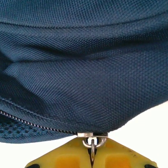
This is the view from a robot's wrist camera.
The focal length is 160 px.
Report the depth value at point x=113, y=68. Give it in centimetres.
7.8cm.
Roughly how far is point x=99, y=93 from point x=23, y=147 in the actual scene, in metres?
0.171m.
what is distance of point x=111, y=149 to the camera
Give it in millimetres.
75mm.
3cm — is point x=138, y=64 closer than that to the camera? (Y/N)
N.
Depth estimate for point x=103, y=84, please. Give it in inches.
3.1in.
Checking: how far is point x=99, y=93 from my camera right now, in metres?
0.079m.
